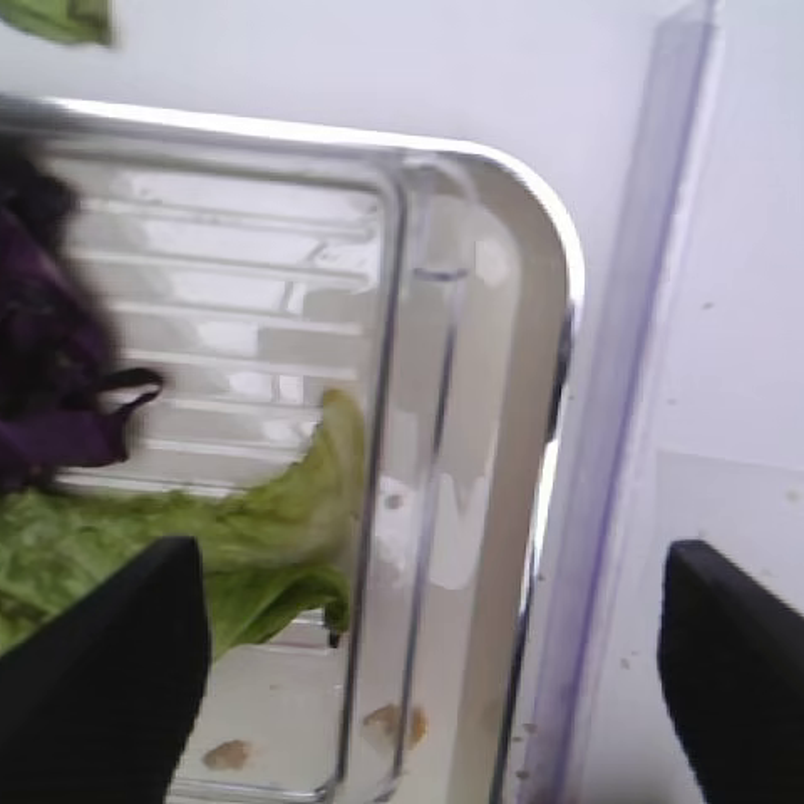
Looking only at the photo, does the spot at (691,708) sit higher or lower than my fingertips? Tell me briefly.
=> In the photo, the spot at (691,708) appears lower than the fingertips.
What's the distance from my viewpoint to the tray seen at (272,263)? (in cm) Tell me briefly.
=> About 19.7 cm from the camera.
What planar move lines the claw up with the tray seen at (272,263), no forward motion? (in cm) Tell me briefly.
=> That's 3.9 cm left and 2.7 cm up.
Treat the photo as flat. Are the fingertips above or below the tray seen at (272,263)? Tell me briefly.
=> The fingertips appear below the tray seen at (272,263) in the photo.
